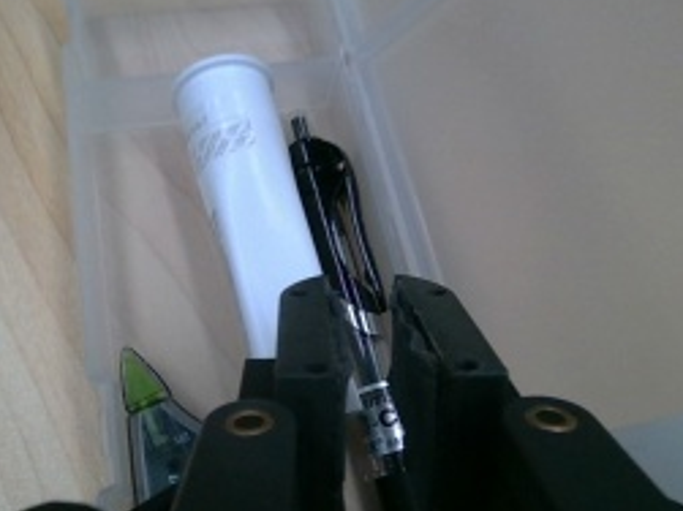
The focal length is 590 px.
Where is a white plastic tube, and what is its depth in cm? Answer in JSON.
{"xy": [238, 188], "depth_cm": 12.1}
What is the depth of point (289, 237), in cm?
11.6
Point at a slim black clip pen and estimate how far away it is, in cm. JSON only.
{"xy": [344, 248], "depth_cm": 14.6}
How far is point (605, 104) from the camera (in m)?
0.18
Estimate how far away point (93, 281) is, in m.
0.15
